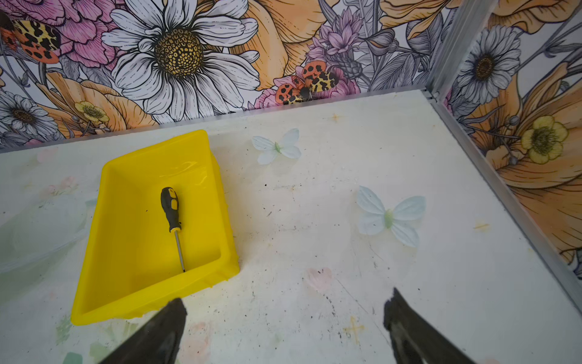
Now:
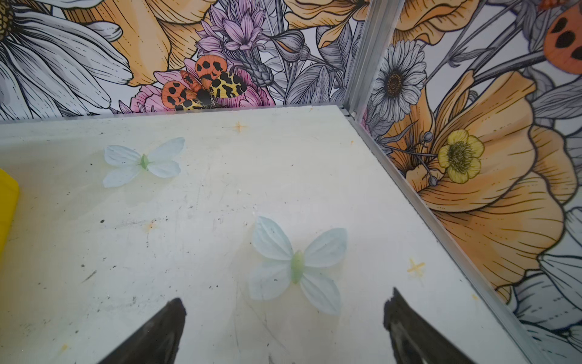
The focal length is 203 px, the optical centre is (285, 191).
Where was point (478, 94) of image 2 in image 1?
[570, 85]
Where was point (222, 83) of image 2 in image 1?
[320, 80]
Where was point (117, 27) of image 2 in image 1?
[256, 53]
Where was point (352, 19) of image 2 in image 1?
[445, 8]
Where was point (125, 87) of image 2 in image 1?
[254, 92]
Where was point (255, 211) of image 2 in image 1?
[356, 182]
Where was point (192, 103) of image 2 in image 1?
[295, 98]
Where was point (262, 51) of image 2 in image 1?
[356, 51]
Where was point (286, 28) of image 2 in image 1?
[380, 29]
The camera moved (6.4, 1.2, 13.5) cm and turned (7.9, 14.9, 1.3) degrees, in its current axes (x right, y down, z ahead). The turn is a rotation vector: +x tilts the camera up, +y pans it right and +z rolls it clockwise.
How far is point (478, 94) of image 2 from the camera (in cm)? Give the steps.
Match in image 1: (570, 85)
Lens distortion: small, but non-square pixels can throw off triangulation
Depth ≈ 24.3 cm
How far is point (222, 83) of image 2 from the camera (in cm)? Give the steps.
Match in image 1: (320, 80)
Lens distortion: small, but non-square pixels can throw off triangulation
Depth ≈ 37.9 cm
